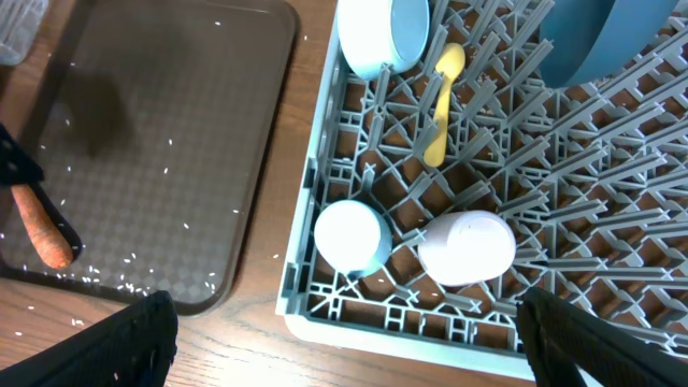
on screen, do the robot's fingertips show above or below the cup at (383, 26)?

Below

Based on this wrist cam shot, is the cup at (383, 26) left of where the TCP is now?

No

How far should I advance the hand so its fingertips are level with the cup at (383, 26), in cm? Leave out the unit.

29.5

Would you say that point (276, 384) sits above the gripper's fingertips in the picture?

No

